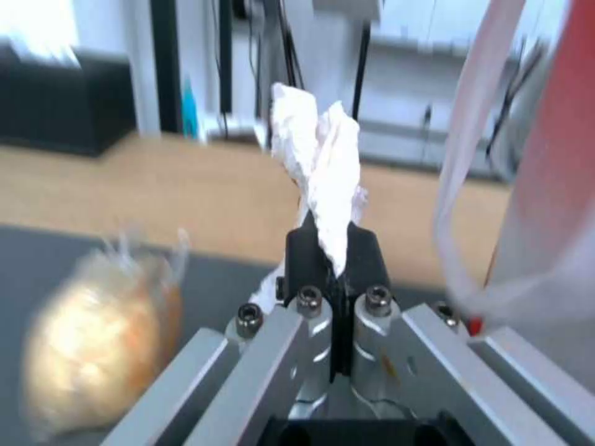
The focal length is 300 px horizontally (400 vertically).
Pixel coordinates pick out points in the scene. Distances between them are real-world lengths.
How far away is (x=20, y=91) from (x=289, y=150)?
0.524 metres

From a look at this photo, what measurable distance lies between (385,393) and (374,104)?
9.135 ft

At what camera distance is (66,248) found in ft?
0.998

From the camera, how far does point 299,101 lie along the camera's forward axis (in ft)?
0.426

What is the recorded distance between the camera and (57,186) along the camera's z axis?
39.1 cm

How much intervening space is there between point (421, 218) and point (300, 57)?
2.327 metres

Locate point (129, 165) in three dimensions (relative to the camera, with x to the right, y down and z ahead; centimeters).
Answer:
(-25.7, -6.3, 45.5)

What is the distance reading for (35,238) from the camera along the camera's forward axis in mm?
309

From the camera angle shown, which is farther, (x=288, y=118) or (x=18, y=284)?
(x=18, y=284)

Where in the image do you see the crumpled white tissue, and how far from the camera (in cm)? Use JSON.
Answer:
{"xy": [322, 167], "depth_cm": 12.1}

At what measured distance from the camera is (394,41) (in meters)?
2.449

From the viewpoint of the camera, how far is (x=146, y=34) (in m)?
0.753

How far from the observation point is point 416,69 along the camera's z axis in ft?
8.349

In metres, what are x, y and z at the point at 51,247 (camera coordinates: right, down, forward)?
(-0.250, 0.021, 0.302)

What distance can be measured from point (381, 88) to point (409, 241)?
246.4 centimetres

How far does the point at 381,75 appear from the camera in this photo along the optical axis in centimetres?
257.9

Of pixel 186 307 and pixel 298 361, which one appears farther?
pixel 186 307

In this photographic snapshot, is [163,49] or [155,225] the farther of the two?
[163,49]
